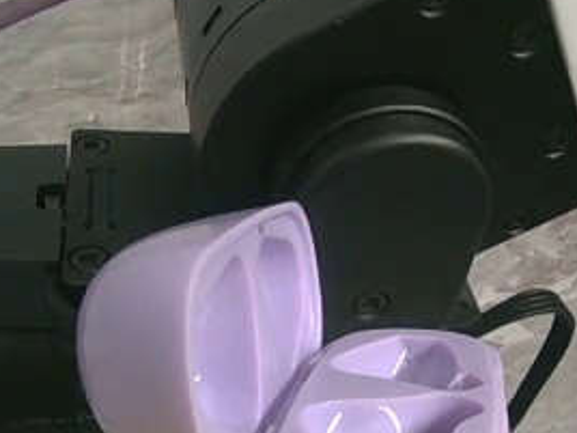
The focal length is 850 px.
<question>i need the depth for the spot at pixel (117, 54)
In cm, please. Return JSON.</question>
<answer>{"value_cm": 68.1}</answer>
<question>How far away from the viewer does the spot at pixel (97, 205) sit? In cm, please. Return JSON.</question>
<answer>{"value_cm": 17.5}</answer>
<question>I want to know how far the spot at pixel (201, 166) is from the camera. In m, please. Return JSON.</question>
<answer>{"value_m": 0.138}</answer>
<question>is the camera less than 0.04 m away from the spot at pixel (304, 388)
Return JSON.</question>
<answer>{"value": false}</answer>
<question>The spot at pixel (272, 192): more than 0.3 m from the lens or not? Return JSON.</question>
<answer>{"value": false}</answer>
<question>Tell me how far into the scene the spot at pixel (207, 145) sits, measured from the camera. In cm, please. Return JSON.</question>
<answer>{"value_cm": 13.5}</answer>
